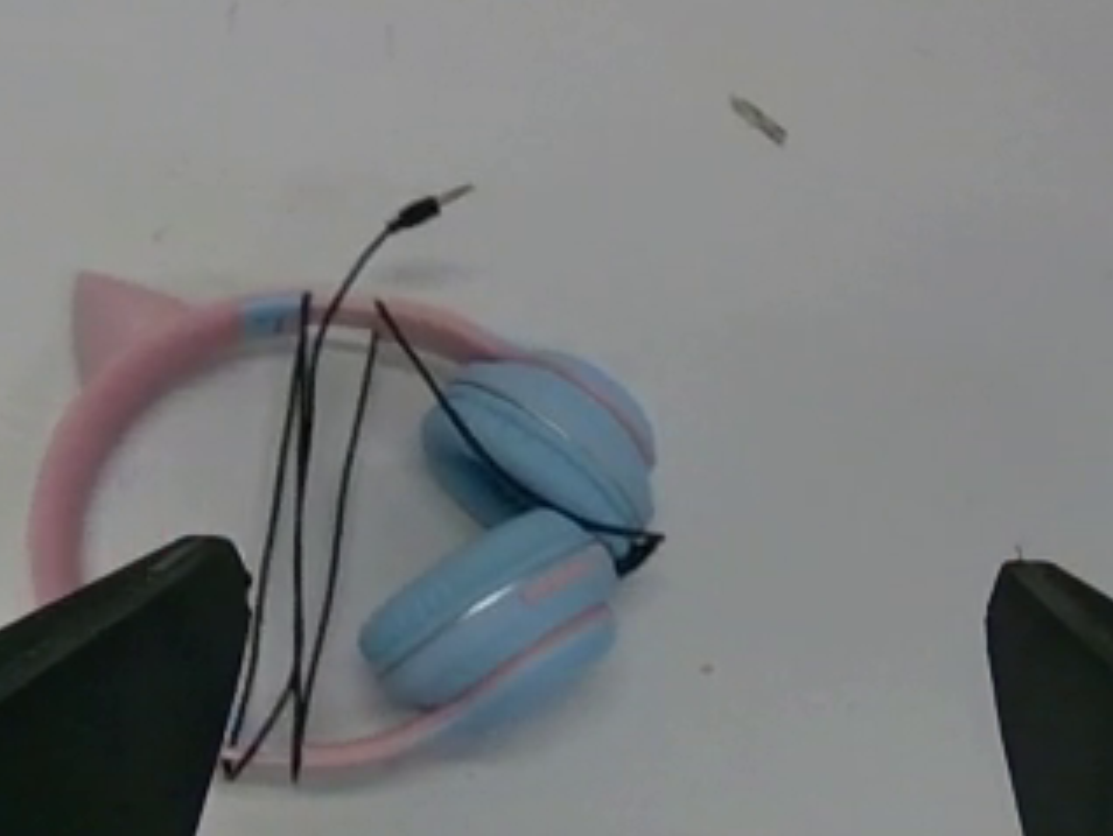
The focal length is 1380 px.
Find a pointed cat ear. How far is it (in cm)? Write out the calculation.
Position in the image: (117, 313)
Edge pixels: (85, 271), (133, 340)
Size in pixels = sqrt((133 - 85)**2 + (340 - 271)**2) = 84 px
Actual size ~ 3.2 cm
Depth = focal length * actual size / size in pixels = 1380 * 3.2 / 84 = 52.6 cm
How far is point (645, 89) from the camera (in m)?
0.627
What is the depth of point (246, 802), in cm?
46.4
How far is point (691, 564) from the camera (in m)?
0.559
